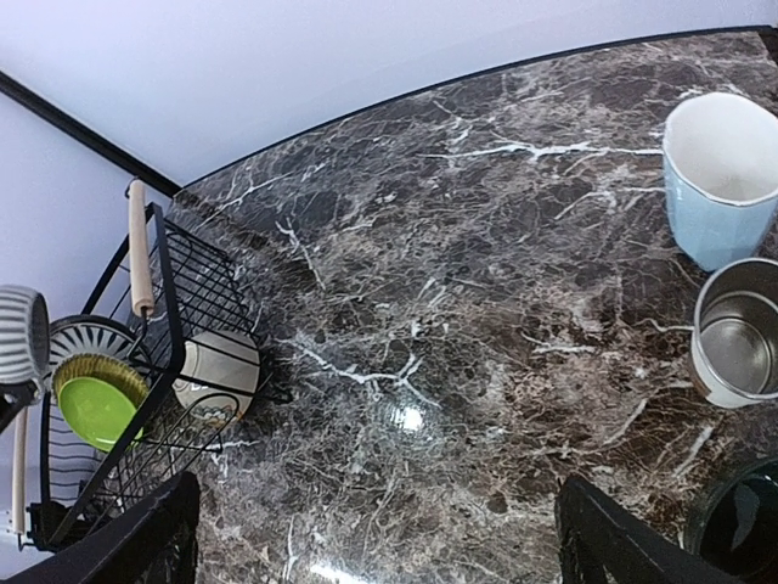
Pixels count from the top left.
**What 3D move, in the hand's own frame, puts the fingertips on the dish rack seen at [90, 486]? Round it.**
Left 30 centimeters; down 24 centimeters; forward 15 centimeters

